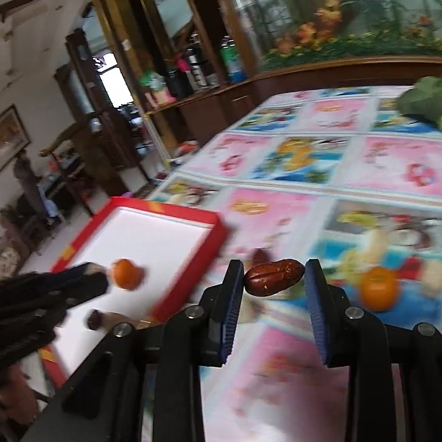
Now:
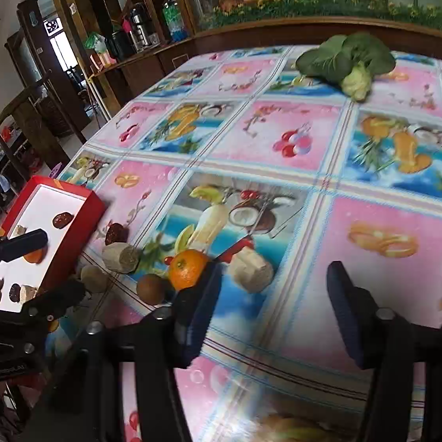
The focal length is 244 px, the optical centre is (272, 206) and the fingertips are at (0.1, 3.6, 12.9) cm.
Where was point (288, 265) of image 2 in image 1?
out of view
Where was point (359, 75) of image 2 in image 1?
out of view
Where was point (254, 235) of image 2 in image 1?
[420, 253]
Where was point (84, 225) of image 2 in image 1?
[208, 252]
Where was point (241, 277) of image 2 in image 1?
[427, 288]
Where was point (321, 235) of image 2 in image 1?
out of view
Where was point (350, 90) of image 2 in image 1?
out of view
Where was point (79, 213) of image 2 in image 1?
[208, 238]
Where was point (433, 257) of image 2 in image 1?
out of view
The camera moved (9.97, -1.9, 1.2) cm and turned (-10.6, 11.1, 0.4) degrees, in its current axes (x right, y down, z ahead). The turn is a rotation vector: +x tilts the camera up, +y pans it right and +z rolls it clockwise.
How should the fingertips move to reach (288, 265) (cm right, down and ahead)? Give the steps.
Match in image 1: out of view, so can't triangulate
Depth ≈ 16.5 cm
Right of the camera = (x - centre x) * depth / focal length = (288 - 272) * 16.5 / 244 = 1.1 cm
Down from the camera = (y - centre y) * depth / focal length = (265 - 206) * 16.5 / 244 = 4.0 cm
From the fingertips = (right, down, depth) - fingertips = (1.1, 4.0, 16.5) - (0.1, 3.6, 12.9) = (1.0, 0.4, 3.6) cm
Between the fingers? no
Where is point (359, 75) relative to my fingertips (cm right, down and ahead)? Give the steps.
Match in image 1: out of view, so can't triangulate
Depth ≈ 26.1 cm
Right of the camera ≈ 10.9 cm
Down from the camera ≈ -16.5 cm
From the fingertips = (right, down, depth) - fingertips = (10.9, -16.5, 26.1) - (0.1, 3.6, 12.9) = (10.8, -20.1, 13.2) cm
Between the fingers? no
